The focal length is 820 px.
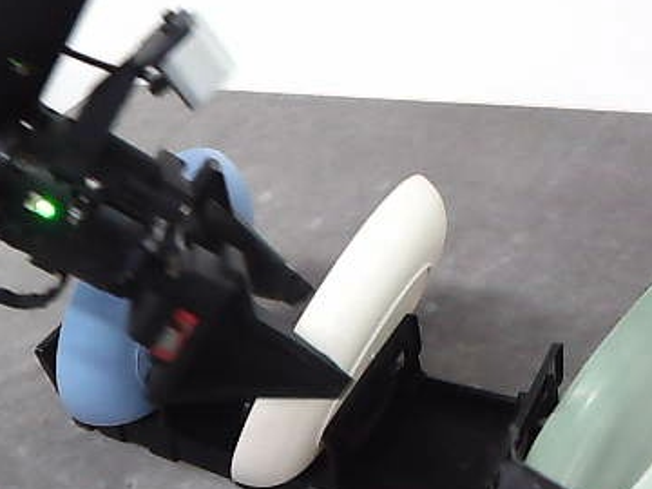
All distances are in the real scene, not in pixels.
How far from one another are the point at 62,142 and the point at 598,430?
319 mm

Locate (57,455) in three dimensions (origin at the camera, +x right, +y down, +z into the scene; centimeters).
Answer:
(-19.4, 15.2, 56.9)

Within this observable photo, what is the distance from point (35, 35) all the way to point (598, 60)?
0.58 metres

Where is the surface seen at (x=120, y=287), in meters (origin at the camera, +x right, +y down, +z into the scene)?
(-0.088, 0.018, 0.345)

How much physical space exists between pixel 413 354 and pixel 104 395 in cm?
19.5

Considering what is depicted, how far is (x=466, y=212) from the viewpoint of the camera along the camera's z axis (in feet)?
2.29

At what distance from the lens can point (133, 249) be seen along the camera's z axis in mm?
338

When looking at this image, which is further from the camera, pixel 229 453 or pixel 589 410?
pixel 229 453

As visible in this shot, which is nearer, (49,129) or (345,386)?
(49,129)

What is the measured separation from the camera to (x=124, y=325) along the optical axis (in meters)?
0.46

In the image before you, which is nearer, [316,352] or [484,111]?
[316,352]

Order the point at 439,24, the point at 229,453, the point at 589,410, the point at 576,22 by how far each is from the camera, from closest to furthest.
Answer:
the point at 589,410 < the point at 229,453 < the point at 576,22 < the point at 439,24

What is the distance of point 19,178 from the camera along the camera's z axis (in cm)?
32.0

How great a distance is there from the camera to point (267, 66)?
0.96 m

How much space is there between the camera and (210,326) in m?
0.34

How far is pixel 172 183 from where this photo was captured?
0.37 meters

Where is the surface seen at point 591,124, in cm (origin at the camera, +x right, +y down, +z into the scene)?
(23.2, -10.5, 76.4)

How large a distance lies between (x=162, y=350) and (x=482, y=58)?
1.841 feet

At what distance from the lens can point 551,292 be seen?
23.67 inches

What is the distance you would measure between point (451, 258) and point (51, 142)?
39.3cm

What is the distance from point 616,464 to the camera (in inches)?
17.01

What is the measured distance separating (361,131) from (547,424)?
449mm

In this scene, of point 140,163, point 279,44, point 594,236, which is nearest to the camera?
point 140,163
